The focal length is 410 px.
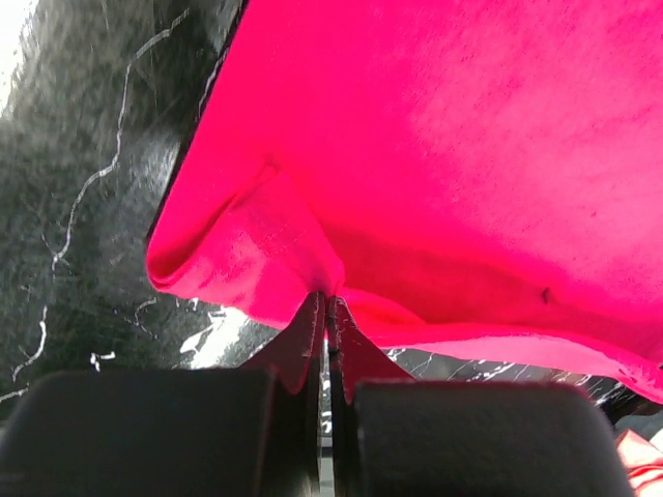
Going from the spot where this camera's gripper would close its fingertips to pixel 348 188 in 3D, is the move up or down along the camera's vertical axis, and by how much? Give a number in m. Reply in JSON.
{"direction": "up", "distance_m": 0.048}

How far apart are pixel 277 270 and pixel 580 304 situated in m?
0.282

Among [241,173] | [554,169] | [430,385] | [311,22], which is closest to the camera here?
[430,385]

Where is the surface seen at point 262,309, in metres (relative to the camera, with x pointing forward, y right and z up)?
(0.190, -0.033, -0.027)

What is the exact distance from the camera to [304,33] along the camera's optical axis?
134 millimetres

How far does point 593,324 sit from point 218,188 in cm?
35.4

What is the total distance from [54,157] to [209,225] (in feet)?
0.186

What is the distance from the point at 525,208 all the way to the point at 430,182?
0.074m

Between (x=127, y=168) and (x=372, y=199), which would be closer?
(x=127, y=168)

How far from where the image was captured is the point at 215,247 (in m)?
0.166

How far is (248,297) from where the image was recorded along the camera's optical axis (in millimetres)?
184

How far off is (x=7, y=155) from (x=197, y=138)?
60mm

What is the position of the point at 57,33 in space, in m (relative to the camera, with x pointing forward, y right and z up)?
(0.114, -0.079, 0.062)

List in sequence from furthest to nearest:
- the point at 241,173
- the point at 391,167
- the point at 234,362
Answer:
the point at 234,362 > the point at 391,167 > the point at 241,173

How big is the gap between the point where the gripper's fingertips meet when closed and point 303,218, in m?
0.037

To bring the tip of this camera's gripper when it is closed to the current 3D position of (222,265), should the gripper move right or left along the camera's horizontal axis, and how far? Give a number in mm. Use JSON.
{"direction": "left", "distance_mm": 45}

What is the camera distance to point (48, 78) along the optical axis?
0.120 meters

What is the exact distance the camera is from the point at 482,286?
0.272 metres

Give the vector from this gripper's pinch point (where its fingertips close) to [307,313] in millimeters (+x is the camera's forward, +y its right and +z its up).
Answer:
(-31, -6, 1)

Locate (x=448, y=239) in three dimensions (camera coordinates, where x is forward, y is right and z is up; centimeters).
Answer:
(23.0, 6.6, 0.7)

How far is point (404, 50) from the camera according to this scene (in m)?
0.149

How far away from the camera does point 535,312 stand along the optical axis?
315 millimetres

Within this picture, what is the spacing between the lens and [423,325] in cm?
26.2

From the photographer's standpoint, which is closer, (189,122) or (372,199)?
(189,122)

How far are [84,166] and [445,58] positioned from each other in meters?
0.140

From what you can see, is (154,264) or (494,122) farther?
(494,122)

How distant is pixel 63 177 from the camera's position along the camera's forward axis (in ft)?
0.460
